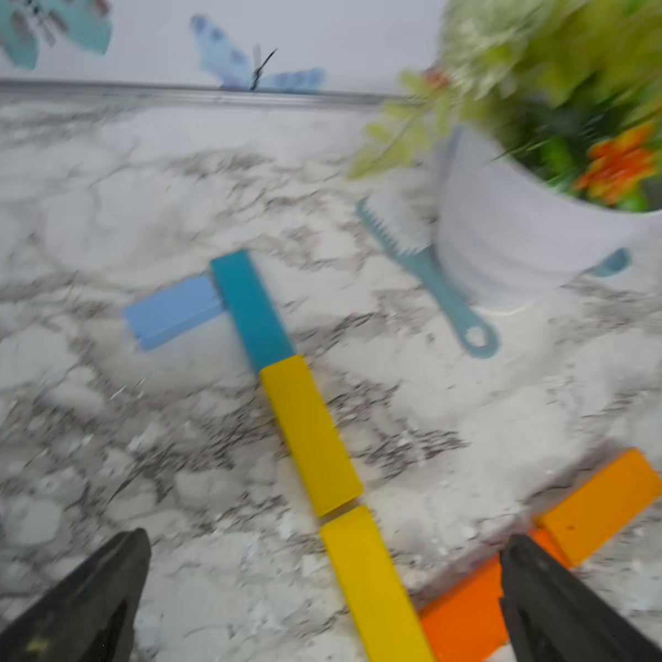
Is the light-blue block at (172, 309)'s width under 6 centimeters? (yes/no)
Yes
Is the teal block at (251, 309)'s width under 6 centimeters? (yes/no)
Yes
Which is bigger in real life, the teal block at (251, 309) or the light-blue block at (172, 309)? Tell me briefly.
The teal block is the larger one.
